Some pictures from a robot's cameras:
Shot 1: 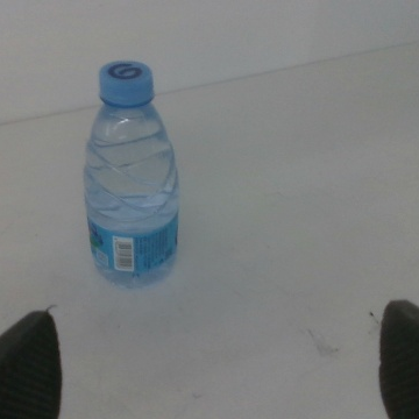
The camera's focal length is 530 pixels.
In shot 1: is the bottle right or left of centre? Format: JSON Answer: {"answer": "left"}
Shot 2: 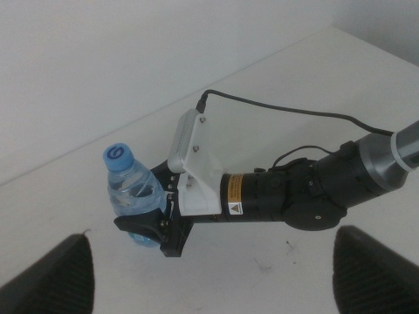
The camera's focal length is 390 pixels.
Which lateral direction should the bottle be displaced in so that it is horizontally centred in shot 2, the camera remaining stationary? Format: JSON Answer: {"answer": "right"}
